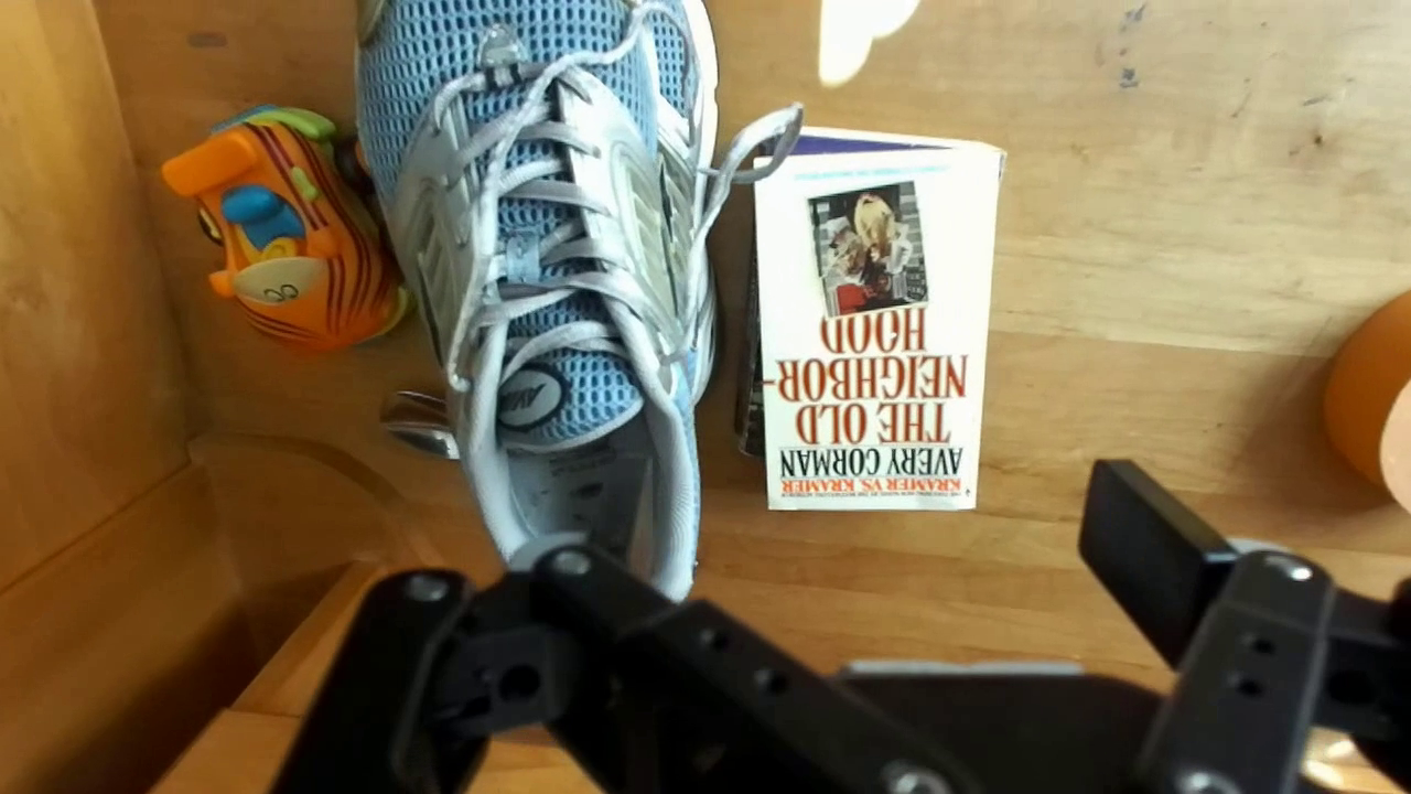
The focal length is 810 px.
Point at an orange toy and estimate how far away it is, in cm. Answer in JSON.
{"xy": [330, 265], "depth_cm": 38.6}
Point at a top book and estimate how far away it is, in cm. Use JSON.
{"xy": [876, 342], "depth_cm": 38.1}
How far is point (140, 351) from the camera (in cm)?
44.6
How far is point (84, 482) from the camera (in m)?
0.418
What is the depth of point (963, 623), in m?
0.500
